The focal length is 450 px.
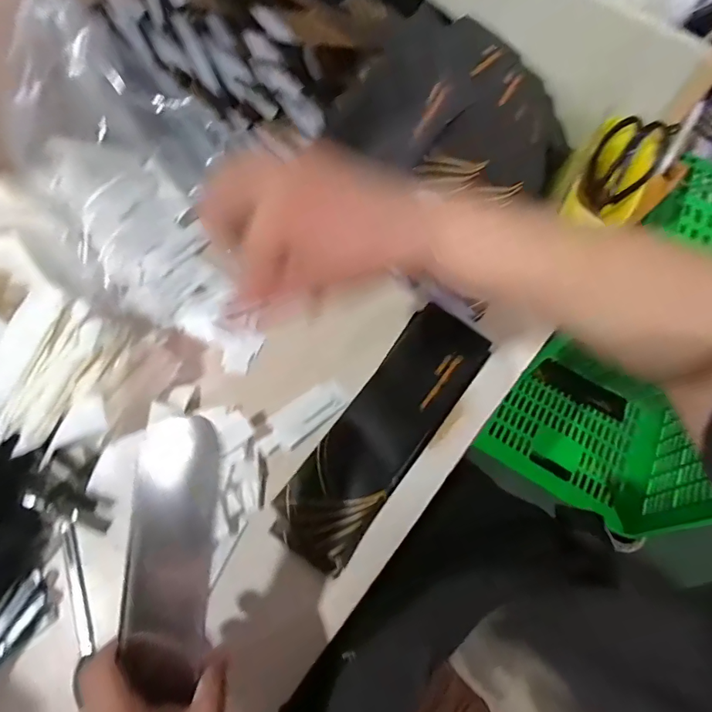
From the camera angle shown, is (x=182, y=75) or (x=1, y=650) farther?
(x=182, y=75)

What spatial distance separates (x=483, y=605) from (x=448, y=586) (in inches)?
1.32

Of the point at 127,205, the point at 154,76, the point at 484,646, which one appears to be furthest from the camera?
the point at 127,205

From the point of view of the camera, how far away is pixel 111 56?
456mm

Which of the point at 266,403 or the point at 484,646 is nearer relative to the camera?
the point at 484,646

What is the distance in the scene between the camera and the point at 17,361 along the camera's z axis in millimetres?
449

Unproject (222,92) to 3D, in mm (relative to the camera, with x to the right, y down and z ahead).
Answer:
(-138, -272, 465)

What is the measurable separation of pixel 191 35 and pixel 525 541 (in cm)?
59.6

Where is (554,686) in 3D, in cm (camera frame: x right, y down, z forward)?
(9.7, 16.2, 22.1)

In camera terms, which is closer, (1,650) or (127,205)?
(1,650)

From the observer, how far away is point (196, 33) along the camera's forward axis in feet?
1.466

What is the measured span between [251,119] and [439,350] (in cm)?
31.6

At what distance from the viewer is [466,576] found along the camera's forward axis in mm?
429

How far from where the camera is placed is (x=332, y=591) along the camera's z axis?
0.430 m

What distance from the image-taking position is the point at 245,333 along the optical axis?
518mm

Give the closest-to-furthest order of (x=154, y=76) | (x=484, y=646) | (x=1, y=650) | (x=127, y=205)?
(x=484, y=646) → (x=1, y=650) → (x=154, y=76) → (x=127, y=205)

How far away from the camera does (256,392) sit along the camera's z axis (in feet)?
1.631

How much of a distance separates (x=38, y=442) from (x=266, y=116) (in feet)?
1.283

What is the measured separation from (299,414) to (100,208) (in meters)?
0.334

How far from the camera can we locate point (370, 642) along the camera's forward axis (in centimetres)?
39.3

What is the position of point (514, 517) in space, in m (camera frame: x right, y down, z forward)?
(0.157, 0.160, 0.445)

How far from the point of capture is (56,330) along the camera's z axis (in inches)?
16.93

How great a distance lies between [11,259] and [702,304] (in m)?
0.577
